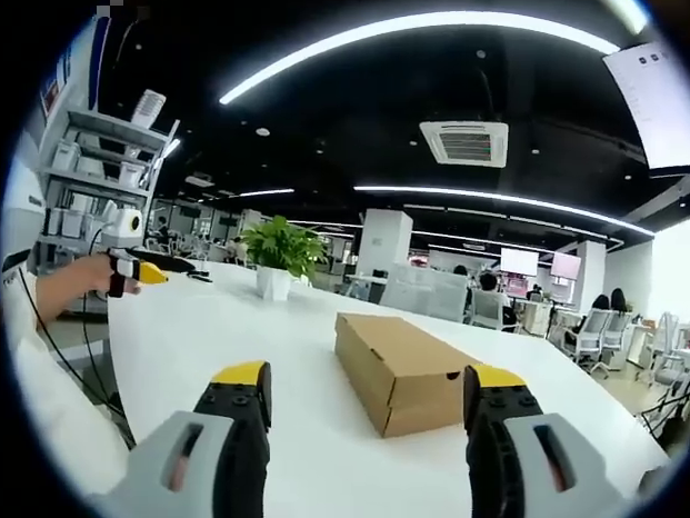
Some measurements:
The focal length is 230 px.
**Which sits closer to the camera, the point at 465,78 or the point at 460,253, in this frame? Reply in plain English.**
Of the point at 465,78 and the point at 460,253, the lower depth value goes to the point at 465,78.

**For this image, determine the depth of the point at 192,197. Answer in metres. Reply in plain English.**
The estimated depth of the point at 192,197 from the camera is 4.88 meters.

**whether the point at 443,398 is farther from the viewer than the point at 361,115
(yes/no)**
no

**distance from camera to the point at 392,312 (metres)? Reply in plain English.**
In this image, the depth of the point at 392,312 is roughly 1.08 meters.

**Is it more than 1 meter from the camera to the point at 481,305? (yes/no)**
yes

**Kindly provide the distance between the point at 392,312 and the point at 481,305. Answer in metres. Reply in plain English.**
The direct distance between the point at 392,312 and the point at 481,305 works out to 1.82 meters.

